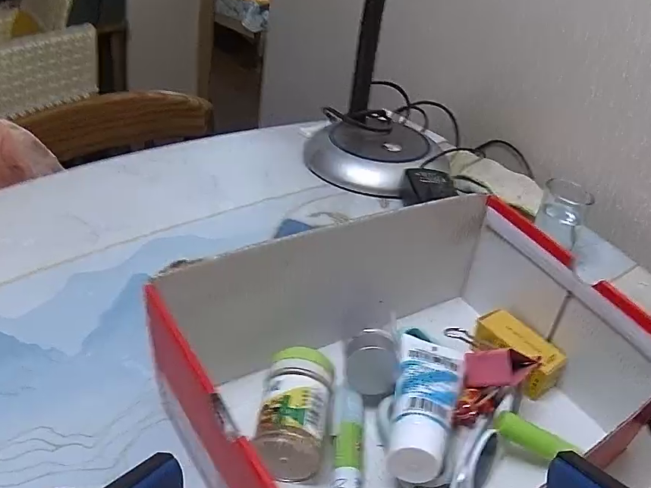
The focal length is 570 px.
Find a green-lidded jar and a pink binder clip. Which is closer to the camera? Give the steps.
Green-lidded jar: pixel (297, 413), depth ~ 33.7 cm
Pink binder clip: pixel (490, 367), depth ~ 39.0 cm
Depths: 33.7 < 39.0
Answer: green-lidded jar
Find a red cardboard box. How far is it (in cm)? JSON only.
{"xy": [251, 485], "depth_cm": 24.6}
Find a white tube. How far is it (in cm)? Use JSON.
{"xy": [422, 401], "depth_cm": 35.5}
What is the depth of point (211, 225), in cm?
54.7
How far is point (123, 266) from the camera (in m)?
0.483
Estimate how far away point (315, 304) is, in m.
0.407
